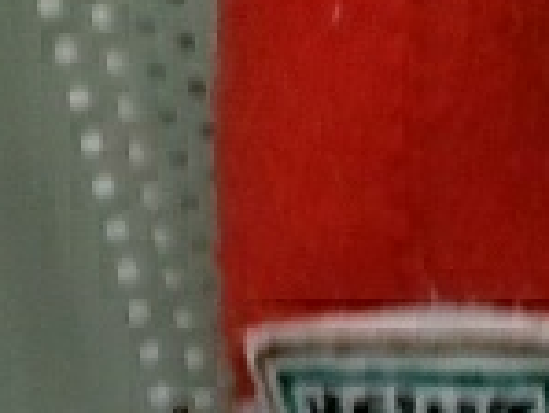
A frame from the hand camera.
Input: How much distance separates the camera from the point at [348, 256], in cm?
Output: 15.7 cm.
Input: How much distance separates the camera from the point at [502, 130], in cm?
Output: 15.5 cm.
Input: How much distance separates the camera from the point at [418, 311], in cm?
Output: 15.6 cm.
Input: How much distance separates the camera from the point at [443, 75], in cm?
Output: 15.4 cm.
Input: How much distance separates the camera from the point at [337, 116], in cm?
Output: 15.6 cm.
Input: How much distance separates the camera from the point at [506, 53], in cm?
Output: 15.5 cm.
